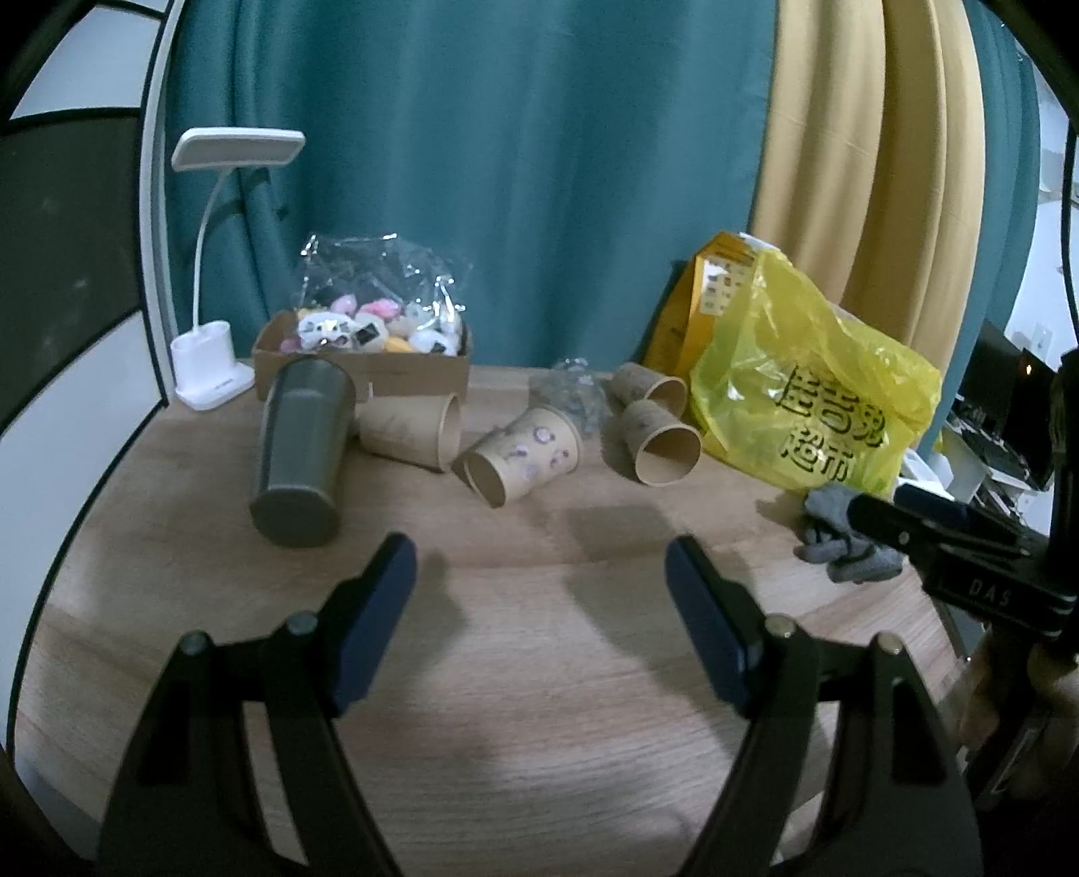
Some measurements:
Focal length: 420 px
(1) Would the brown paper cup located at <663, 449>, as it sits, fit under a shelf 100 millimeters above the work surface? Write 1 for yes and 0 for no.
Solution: 1
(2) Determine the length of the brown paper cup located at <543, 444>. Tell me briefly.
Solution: 104 millimeters or so.
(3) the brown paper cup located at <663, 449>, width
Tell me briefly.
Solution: I'd say 71 millimeters.
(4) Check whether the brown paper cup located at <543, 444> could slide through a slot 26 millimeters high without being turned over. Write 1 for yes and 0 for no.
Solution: 0
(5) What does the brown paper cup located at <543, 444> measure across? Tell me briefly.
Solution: My estimate is 57 millimeters.
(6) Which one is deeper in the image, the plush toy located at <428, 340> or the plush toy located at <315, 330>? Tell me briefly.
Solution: The plush toy located at <428, 340> is the more distant one.
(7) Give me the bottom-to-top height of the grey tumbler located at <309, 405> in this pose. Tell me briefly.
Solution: It's 88 millimeters tall.
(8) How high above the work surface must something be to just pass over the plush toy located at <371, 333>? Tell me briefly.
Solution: It reaches 97 millimeters.
